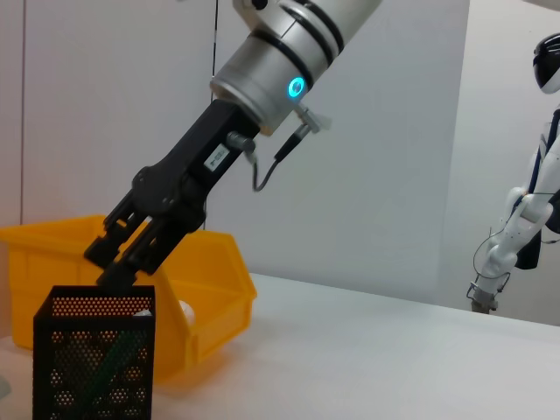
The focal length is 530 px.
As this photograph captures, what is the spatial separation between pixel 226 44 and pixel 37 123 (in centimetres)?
44.1

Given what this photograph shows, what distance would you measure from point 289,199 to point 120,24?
384 mm

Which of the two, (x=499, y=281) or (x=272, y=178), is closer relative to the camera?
(x=272, y=178)

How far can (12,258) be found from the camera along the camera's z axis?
524mm

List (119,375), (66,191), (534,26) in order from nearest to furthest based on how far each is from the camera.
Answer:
(119,375)
(66,191)
(534,26)

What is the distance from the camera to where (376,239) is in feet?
2.866

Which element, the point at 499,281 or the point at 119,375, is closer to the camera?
the point at 119,375

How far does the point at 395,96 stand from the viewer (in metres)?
0.847

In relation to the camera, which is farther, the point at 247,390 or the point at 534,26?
the point at 534,26

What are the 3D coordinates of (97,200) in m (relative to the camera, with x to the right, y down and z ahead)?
(-0.229, -0.015, 0.693)

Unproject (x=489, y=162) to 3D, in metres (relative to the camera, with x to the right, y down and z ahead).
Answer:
(0.977, -0.228, 2.439)

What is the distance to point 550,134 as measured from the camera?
1899 millimetres

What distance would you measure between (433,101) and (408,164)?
102 mm

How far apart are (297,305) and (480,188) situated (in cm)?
195.0

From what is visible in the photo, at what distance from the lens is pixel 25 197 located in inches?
22.86

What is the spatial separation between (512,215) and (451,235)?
633 mm

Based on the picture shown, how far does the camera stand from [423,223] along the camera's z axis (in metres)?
0.850

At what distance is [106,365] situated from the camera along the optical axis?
0.338 m

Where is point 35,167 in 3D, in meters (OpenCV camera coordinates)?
(-0.261, -0.049, 0.589)

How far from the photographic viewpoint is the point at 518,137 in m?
2.394

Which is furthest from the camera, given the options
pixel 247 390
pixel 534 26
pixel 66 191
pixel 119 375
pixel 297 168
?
pixel 534 26

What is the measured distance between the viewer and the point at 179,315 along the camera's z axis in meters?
0.443

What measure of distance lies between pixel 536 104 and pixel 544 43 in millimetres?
473
